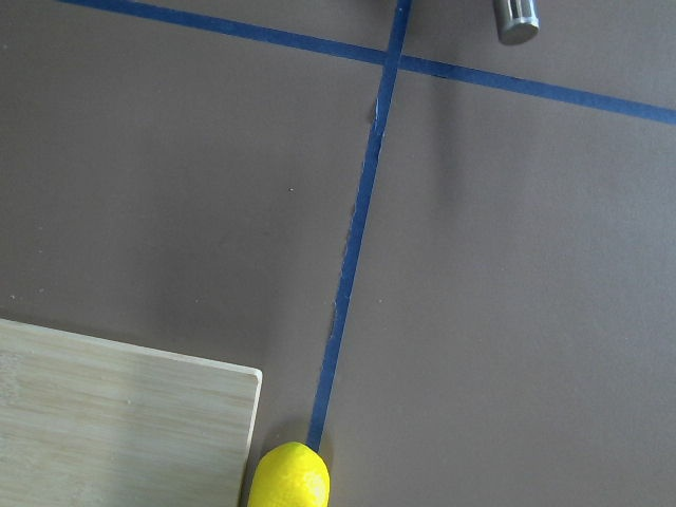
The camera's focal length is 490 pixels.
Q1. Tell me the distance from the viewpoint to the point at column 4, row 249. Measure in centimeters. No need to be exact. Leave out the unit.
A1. 35

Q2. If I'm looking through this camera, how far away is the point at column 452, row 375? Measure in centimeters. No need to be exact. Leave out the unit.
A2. 35

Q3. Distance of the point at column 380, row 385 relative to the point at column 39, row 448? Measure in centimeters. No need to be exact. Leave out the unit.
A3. 24

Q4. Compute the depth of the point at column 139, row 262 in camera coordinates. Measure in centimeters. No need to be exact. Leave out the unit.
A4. 35

